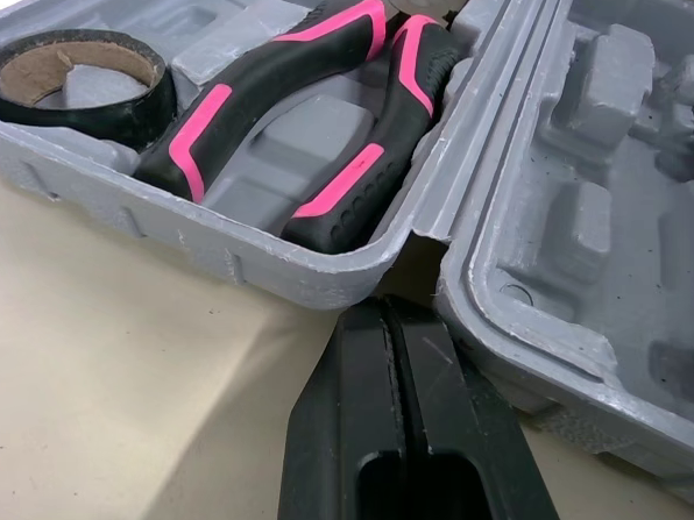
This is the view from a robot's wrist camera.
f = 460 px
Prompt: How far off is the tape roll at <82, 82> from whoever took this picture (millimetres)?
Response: 111 millimetres

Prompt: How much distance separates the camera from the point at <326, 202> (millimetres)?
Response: 84 millimetres

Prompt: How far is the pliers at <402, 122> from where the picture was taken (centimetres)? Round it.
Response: 10 centimetres

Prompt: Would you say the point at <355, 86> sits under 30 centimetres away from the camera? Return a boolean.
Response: true

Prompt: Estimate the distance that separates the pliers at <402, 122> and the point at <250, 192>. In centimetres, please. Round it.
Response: 4 centimetres

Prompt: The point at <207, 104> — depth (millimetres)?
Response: 98 millimetres

